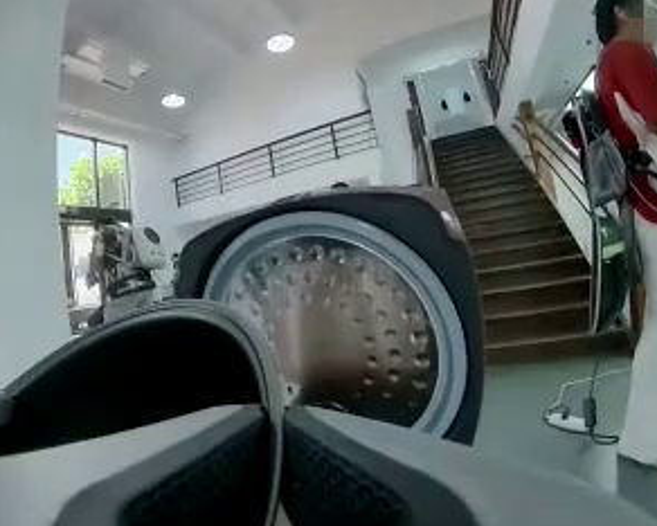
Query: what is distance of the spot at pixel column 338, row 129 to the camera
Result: 230.2 inches.
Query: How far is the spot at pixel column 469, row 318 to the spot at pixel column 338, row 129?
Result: 241.5 inches.
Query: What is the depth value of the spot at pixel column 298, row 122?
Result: 237.0 inches.
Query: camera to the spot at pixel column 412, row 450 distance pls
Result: 3.1 inches.
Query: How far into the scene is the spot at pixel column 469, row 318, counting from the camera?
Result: 8.6 inches.
